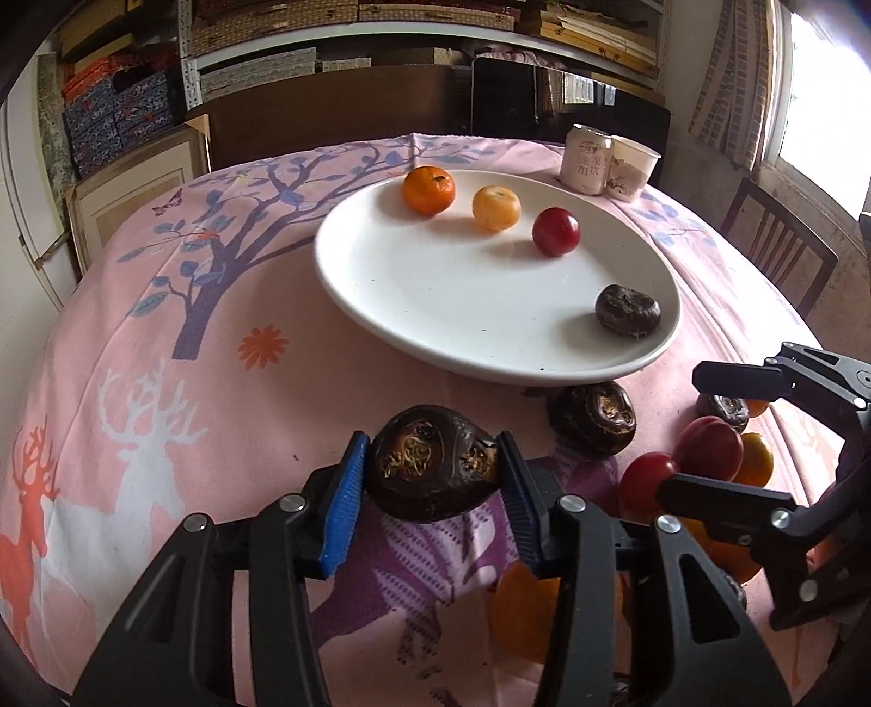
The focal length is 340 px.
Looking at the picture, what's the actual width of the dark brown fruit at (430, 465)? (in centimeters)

Somewhere near 4.4 centimeters.

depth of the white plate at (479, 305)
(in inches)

The depth is 7.9 inches.

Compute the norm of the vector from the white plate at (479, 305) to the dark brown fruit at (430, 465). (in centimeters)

It comes to 12.1 centimeters.

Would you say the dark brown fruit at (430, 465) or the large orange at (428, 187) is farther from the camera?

The farther one is the large orange.

